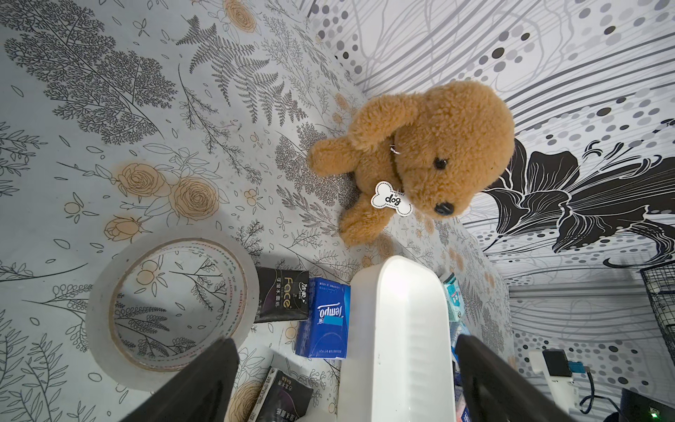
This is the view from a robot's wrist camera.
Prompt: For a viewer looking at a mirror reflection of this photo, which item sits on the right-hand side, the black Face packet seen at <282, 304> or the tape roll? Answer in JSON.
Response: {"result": "the tape roll"}

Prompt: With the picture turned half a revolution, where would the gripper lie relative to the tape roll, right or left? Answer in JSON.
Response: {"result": "left"}

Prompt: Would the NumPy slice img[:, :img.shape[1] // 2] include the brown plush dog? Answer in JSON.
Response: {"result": "no"}

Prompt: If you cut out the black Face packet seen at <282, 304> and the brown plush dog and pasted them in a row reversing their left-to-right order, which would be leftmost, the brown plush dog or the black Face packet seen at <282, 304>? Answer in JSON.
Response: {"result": "the brown plush dog"}

